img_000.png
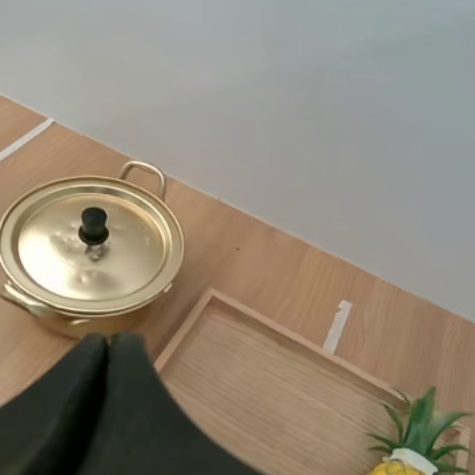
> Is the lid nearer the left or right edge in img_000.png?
Left
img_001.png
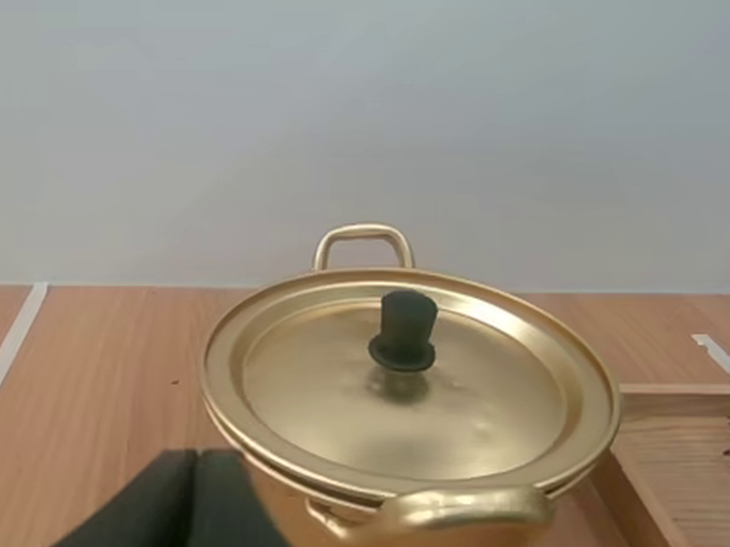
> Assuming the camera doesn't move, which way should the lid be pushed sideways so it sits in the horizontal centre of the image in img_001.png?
Left
